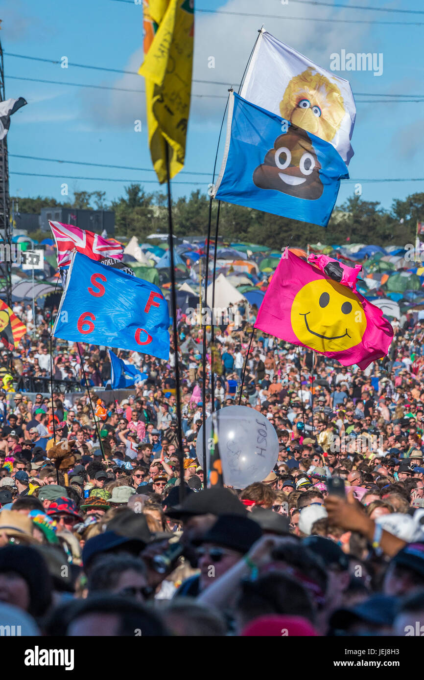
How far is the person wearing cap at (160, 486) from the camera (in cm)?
931.2
